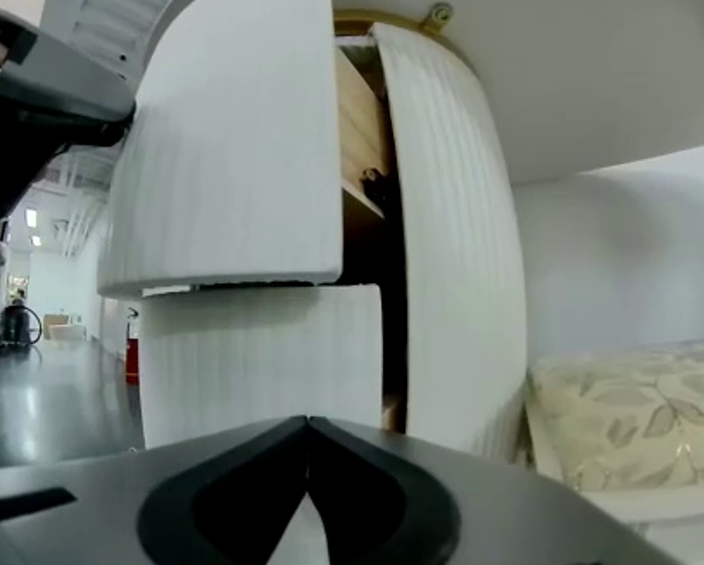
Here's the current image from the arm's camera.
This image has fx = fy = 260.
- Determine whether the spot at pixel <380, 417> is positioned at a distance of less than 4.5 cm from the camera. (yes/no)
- No.
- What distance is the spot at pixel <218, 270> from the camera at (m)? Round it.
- The camera is 0.09 m from the spot at pixel <218, 270>.
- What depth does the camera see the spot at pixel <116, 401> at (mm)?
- Close to 967 mm.
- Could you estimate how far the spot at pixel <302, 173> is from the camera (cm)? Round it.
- Close to 9 cm.
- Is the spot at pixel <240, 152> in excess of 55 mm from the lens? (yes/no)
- Yes.
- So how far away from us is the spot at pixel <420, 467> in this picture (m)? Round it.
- Roughly 0.06 m.
